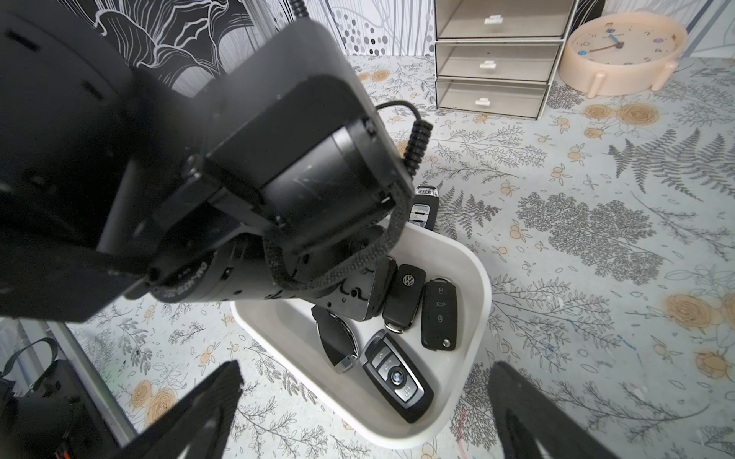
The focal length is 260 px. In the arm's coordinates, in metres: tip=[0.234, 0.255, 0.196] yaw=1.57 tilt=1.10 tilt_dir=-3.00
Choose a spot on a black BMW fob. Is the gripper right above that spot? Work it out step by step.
Black BMW fob: pixel (397, 381)
Spot straight below the gripper: (415, 404)
Error right in the picture ~ -0.015 m
Error up in the picture ~ 0.016 m
Picture right, in the arm's axes = (cos(yaw), sin(yaw)) = (cos(1.57), sin(1.57)) = (0.001, 1.000)
Picture up, in the arm's axes = (-sin(yaw), cos(yaw)) = (-1.000, 0.001)
Move = error right * picture right + error up * picture up = -0.015 * (0.001, 1.000) + 0.016 * (-1.000, 0.001) = (-0.016, -0.015) m
Target = tip + move = (0.234, 0.255) + (-0.016, -0.015) = (0.218, 0.240) m
Distance to move = sqrt((-0.016)**2 + (-0.015)**2) = 0.022 m
Lined up (within 0.02 m)? 0.022 >= 0.02, so no
